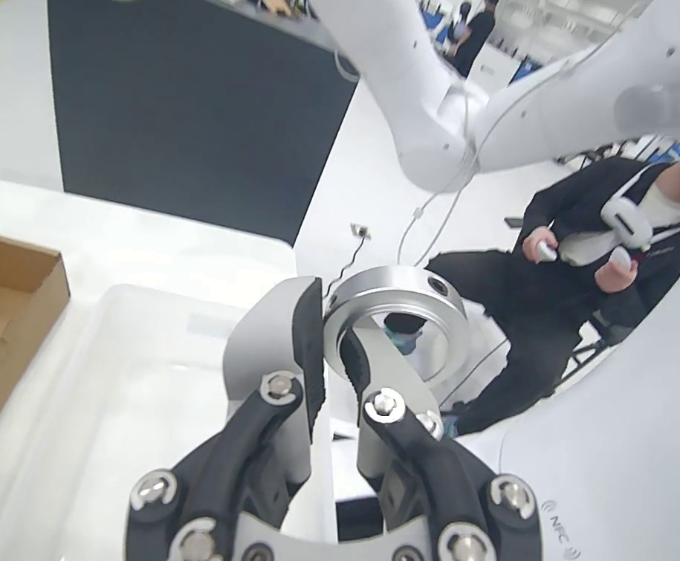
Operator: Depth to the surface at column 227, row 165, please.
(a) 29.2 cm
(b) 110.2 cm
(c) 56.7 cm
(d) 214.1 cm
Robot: (b) 110.2 cm
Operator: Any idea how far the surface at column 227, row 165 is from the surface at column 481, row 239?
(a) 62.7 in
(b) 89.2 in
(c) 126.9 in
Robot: (b) 89.2 in
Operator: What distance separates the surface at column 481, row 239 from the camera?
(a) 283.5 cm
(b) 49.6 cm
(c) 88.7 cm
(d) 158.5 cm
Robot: (a) 283.5 cm
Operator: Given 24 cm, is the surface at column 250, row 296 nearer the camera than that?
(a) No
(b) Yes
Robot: (a) No
